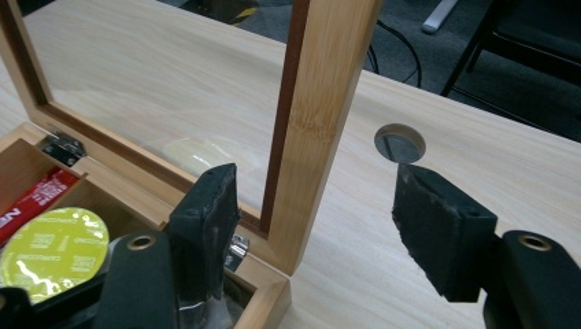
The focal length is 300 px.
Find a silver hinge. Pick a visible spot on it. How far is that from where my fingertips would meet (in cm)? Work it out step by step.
Where the fingertips would meet: at (313, 181), depth ≈ 11.2 cm
Silver hinge: at (60, 147), depth ≈ 21.1 cm
Ahead = object depth − fingertip depth = 21.1 − 11.2 = 9.9 cm
Right of the fingertips ≈ -17.3 cm
Down from the fingertips ≈ -1.9 cm
Distance = √(ahead² + right² + down²) = √(9.9² + (-17.3)² + (-1.9)²) = 20.0 cm
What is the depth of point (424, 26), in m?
1.42
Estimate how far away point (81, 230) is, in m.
0.17
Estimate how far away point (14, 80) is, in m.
0.20
